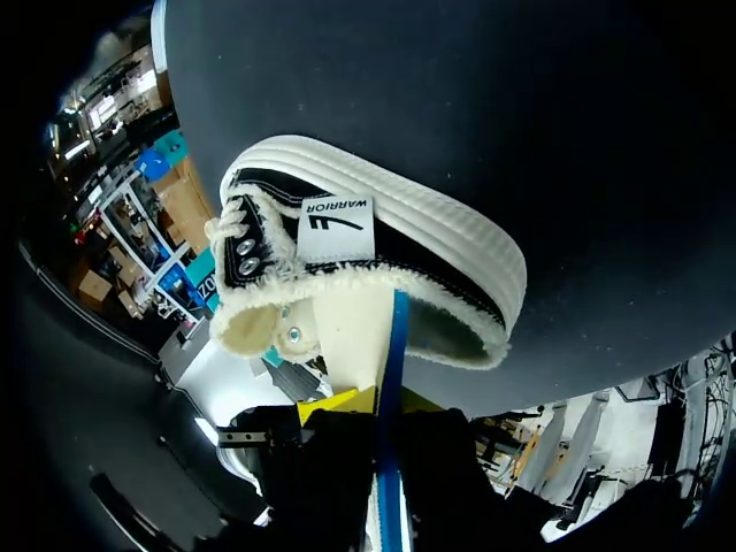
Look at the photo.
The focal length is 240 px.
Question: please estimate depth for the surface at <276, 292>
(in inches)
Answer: 3.7 inches

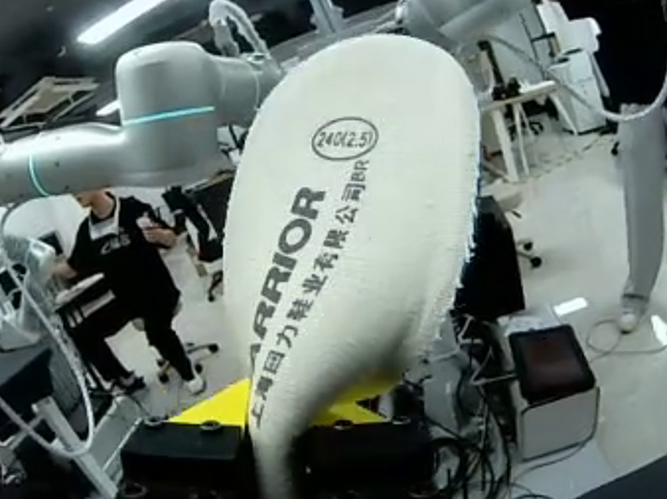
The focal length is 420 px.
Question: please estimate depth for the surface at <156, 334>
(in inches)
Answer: 78.8 inches

